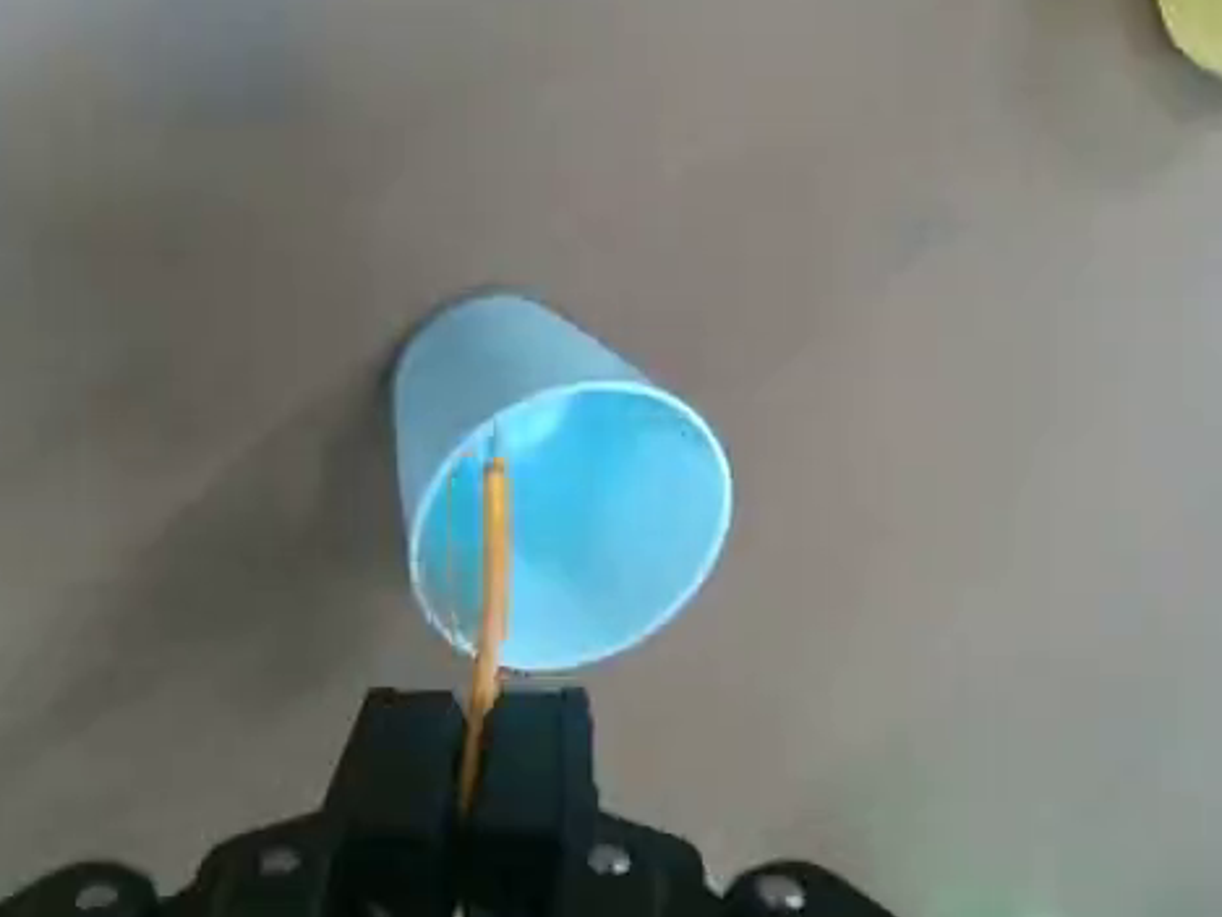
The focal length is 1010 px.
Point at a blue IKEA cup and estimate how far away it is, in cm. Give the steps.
Position in the image: (562, 479)
Endpoints: (538, 303), (590, 663)
Span in the image = √((590 - 538)² + (663 - 303)²) = 364 px
Real span ≈ 9.6 cm
Depth = focal length × real span / span in the image = 1010 × 9.6 / 364 = 26.6 cm
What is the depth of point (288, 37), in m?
0.244
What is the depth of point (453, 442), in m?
0.216
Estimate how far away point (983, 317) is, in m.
0.361
